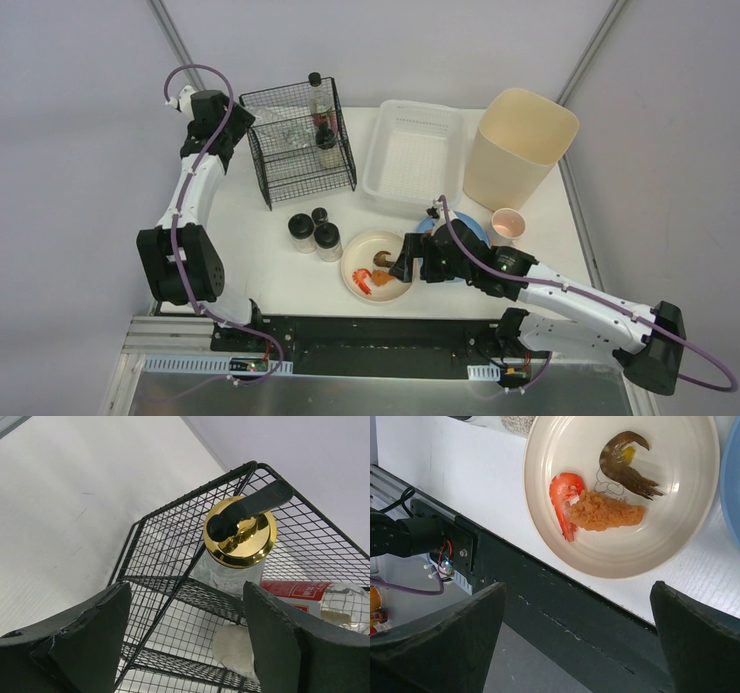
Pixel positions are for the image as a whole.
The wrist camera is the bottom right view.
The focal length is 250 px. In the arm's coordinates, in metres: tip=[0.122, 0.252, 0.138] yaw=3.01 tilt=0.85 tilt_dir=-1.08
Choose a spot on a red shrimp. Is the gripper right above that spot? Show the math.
Red shrimp: pixel (562, 496)
Spot straight below the gripper: (645, 552)
Gap right in the picture ~ -0.095 m
Gap up in the picture ~ 0.054 m
Picture right, in the arm's axes = (cos(yaw), sin(yaw)) = (cos(3.01), sin(3.01)) = (-0.991, 0.131)
Picture up, in the arm's axes = (-sin(yaw), cos(yaw)) = (-0.131, -0.991)
Move = gap right * picture right + gap up * picture up = -0.095 * (-0.991, 0.131) + 0.054 * (-0.131, -0.991) = (0.087, -0.066) m
New position = tip + move = (0.122, 0.252) + (0.087, -0.066) = (0.209, 0.186) m
Distance to move = sqrt(0.087**2 + (-0.066)**2) = 0.109 m
Lined up (within 0.02 m)? 0.109 >= 0.02, so no
